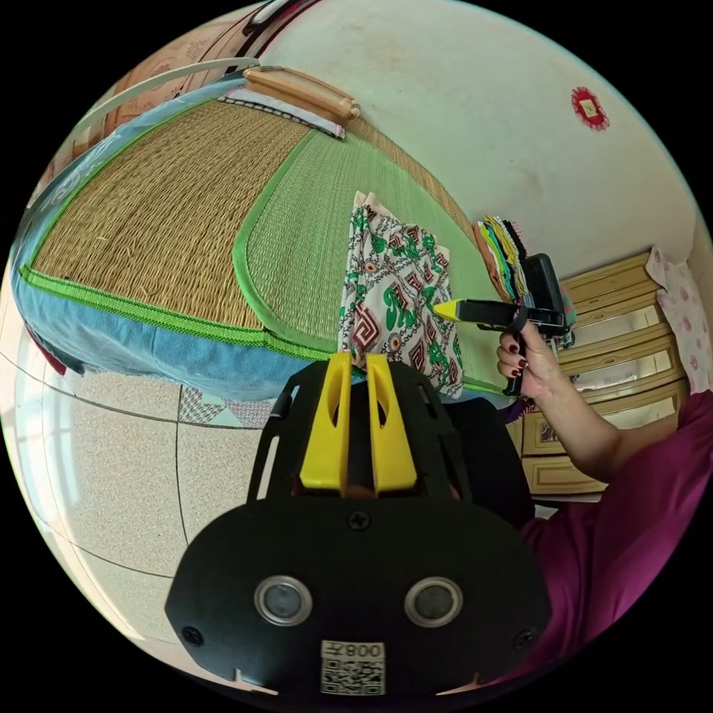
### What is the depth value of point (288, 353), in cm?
25.2 centimeters

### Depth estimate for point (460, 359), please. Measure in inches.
20.4 inches

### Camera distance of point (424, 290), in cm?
47.4 centimeters

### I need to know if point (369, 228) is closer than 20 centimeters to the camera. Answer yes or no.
no

